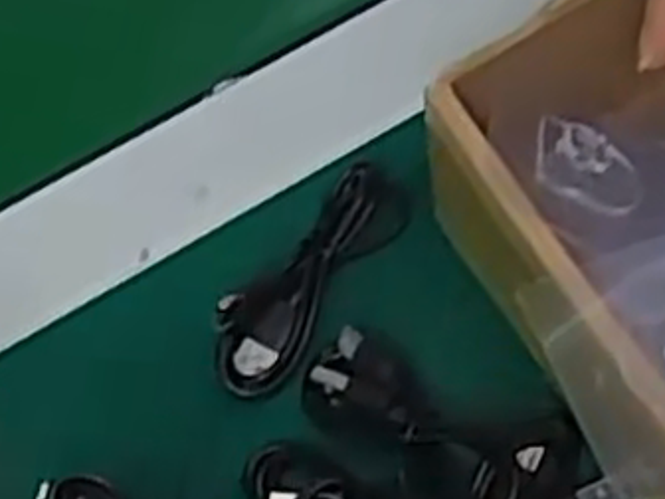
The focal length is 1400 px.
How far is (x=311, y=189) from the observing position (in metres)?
0.42

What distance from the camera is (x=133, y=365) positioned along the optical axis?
1.331 feet

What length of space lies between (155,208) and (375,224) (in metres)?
0.07

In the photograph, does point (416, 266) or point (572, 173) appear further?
point (416, 266)

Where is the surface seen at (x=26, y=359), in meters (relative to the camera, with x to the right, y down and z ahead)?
(-0.087, 0.031, 0.403)

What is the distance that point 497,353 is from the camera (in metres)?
0.38

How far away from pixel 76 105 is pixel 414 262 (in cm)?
33.2

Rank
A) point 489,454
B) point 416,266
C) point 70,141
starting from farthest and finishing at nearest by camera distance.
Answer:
point 70,141, point 416,266, point 489,454

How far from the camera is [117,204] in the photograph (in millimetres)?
418

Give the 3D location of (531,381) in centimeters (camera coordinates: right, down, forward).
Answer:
(5.3, 3.5, 37.2)

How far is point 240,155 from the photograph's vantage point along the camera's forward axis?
0.43 metres

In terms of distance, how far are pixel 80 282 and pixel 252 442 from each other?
71 millimetres

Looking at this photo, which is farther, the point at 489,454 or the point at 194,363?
the point at 194,363

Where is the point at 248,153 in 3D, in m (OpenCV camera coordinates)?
(-0.026, -0.030, 0.432)

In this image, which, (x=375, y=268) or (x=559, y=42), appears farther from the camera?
(x=375, y=268)

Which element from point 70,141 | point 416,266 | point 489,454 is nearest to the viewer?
point 489,454

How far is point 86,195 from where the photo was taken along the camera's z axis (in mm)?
419

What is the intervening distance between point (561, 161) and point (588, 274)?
0.04m

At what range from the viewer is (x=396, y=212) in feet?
1.35

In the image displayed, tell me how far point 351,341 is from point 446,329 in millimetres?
26

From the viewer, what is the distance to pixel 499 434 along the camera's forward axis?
0.37m

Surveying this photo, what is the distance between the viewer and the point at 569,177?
1.115 feet
